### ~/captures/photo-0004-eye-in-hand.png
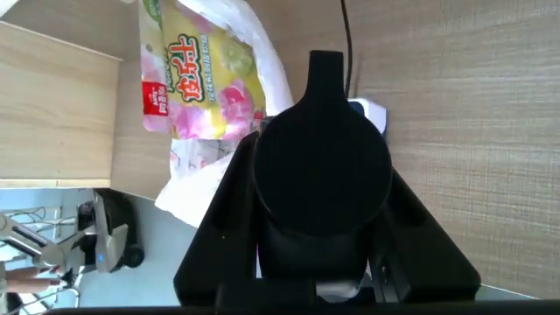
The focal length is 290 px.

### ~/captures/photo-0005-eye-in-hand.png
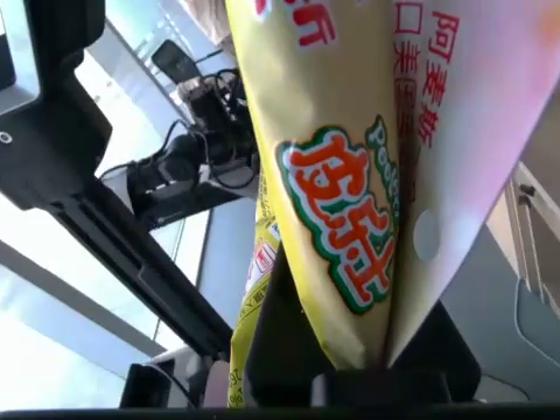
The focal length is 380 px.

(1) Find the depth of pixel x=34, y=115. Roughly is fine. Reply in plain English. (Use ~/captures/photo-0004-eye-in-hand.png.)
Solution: 606 mm.
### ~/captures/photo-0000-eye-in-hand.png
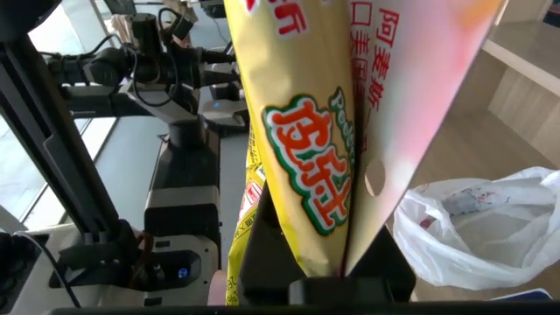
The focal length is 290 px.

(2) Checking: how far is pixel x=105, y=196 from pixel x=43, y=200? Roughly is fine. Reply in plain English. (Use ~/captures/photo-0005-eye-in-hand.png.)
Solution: Somewhere around 44 mm.
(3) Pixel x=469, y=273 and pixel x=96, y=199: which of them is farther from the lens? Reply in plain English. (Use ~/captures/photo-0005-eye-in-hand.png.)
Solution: Pixel x=469, y=273 is farther.
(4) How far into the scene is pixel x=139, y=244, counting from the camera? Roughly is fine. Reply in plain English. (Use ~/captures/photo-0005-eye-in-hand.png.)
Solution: The camera is 351 mm from pixel x=139, y=244.
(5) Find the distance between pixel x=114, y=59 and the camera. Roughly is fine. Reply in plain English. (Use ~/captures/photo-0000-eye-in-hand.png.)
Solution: The depth is 568 mm.
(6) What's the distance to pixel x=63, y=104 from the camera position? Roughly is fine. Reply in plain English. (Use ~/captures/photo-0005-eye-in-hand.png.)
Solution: 264 mm.
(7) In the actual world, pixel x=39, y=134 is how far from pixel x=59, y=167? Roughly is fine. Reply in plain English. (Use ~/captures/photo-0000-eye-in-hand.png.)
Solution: My estimate is 44 mm.
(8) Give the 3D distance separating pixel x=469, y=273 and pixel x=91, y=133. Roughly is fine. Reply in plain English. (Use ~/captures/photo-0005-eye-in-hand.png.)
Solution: Just about 1290 mm.
